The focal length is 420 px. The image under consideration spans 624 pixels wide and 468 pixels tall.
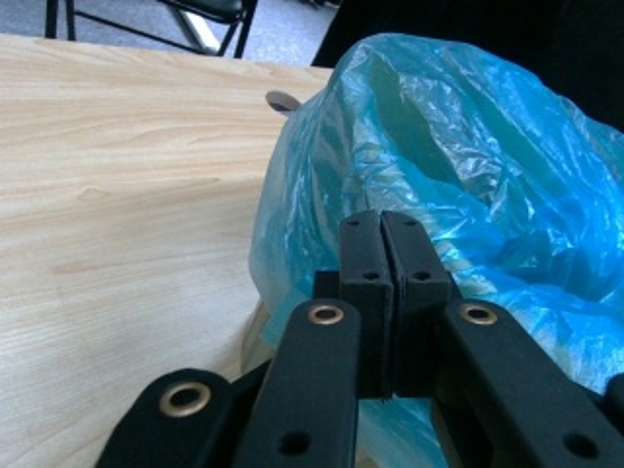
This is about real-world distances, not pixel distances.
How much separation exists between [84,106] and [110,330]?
211mm

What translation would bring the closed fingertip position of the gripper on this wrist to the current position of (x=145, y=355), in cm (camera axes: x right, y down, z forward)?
(-11.6, 7.1, 14.8)

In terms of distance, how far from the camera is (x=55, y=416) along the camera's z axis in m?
0.222

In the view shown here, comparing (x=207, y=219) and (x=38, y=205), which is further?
(x=207, y=219)

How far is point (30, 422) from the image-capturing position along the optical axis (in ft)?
0.710

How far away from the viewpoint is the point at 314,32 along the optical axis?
227.6cm

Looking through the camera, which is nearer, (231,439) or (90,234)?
(231,439)

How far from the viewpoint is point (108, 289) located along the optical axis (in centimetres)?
27.5

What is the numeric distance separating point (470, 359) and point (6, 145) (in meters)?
0.356

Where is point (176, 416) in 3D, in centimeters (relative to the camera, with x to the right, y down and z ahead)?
(-1.7, 2.4, 5.6)

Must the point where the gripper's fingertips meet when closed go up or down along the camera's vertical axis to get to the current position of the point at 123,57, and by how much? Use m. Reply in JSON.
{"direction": "up", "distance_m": 0.179}

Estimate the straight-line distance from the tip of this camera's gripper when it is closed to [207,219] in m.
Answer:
0.256

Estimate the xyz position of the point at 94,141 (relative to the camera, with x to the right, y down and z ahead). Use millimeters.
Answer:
(-173, -74, 349)

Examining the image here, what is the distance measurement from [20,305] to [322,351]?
0.819ft

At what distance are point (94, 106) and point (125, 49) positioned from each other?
0.345ft

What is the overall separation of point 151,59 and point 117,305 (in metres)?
0.292

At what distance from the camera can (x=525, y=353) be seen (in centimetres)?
6.1

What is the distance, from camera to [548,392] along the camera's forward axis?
0.176 feet

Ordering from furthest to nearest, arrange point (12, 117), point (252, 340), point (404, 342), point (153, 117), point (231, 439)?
point (153, 117) > point (12, 117) > point (252, 340) > point (404, 342) > point (231, 439)

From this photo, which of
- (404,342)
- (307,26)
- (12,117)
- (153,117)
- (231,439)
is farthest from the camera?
(307,26)

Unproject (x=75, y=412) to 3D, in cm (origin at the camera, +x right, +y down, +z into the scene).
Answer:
(-12.3, 9.3, 22.6)

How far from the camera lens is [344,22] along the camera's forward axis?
57.57 inches

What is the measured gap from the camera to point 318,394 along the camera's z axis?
0.183ft

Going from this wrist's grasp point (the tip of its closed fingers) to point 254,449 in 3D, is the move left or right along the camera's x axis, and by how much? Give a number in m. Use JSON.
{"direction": "left", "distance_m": 0.023}

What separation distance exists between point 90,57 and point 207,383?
443mm

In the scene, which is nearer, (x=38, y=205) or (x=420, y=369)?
(x=420, y=369)

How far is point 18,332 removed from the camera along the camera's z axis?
24.0 centimetres
